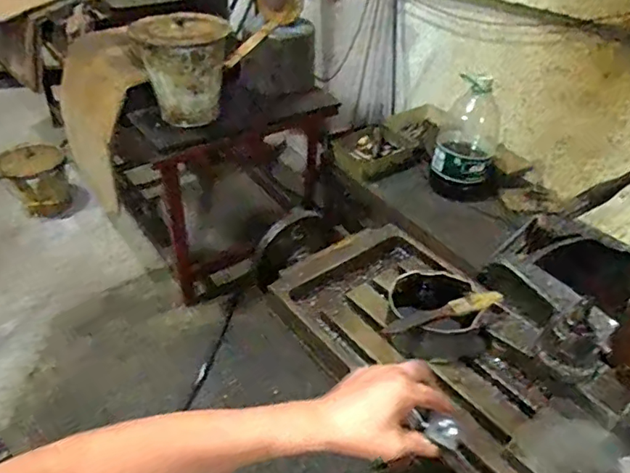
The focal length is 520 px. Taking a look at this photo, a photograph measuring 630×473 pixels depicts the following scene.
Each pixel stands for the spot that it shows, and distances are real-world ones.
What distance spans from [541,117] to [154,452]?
1764mm

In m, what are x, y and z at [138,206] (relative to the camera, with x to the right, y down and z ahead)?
(-0.744, -0.127, 2.193)

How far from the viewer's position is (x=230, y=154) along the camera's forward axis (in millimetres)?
2339

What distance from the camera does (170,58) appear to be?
4.236ft

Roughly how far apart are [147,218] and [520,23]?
1609mm

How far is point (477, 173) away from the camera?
5.196 ft

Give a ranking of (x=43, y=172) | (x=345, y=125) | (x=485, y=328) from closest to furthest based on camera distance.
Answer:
(x=485, y=328) → (x=43, y=172) → (x=345, y=125)

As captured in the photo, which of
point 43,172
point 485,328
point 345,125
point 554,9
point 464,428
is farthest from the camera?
point 345,125

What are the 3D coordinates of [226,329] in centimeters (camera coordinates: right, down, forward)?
(-29.9, 31.4, 175.4)

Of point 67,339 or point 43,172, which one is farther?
point 43,172

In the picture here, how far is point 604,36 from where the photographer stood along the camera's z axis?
4.920ft

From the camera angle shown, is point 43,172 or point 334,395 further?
point 43,172

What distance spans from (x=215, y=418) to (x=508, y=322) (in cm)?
38.6

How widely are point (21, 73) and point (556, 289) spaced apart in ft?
7.97

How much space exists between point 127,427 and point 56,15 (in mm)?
1980

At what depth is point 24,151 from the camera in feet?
6.52

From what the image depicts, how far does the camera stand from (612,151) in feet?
5.27

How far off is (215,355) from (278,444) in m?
1.35

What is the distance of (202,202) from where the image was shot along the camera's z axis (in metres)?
2.34

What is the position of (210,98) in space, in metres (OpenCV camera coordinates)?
(-0.284, -0.377, 1.420)

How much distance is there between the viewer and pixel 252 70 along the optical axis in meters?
1.59

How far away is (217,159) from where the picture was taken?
7.543 feet

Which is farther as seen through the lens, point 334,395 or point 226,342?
point 226,342
